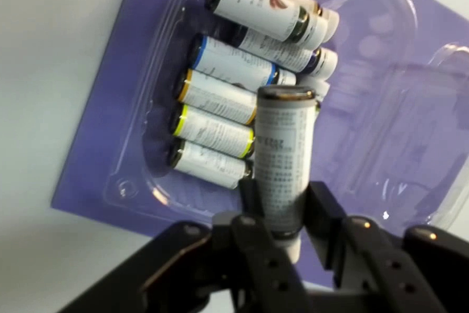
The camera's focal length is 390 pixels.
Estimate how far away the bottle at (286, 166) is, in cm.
15.7
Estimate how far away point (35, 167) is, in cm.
28.1
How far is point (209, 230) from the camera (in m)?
0.12
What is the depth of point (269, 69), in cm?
26.9
